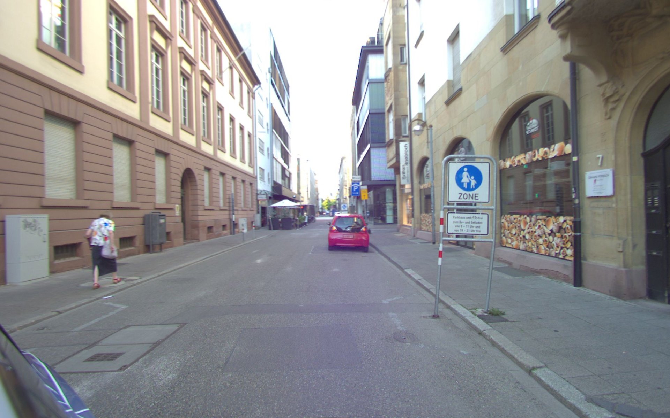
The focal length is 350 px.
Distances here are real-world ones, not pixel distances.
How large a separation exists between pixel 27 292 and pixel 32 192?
2.65m

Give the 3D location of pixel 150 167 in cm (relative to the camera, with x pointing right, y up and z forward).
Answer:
(-702, 152, 1363)

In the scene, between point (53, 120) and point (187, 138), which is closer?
point (53, 120)

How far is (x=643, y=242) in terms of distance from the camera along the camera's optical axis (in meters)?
4.99

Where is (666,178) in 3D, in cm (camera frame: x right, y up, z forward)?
(459, 39, 474)

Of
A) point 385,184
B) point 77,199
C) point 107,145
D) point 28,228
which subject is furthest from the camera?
point 385,184

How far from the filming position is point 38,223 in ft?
26.0

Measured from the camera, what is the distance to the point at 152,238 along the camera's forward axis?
42.4 feet

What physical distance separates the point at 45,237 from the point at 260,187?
90.0ft

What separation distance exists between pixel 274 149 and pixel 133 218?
106ft

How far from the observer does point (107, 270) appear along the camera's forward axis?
7.61 m

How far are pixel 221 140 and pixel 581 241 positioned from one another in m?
21.5

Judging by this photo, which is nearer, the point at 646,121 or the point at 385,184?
the point at 646,121

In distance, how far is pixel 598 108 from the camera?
5460 millimetres

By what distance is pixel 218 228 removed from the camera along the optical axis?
21.6 m

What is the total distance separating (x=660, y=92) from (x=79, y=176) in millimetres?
12675

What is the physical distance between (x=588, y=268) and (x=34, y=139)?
38.9 feet

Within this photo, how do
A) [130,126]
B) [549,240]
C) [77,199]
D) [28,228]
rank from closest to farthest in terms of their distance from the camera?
[549,240] → [28,228] → [77,199] → [130,126]

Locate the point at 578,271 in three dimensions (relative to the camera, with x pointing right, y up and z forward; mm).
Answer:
(4174, -1038, 5853)

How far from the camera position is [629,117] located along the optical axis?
196 inches

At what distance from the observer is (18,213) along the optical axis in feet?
25.7

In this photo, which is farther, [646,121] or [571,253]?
[571,253]

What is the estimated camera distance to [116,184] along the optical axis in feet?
39.0
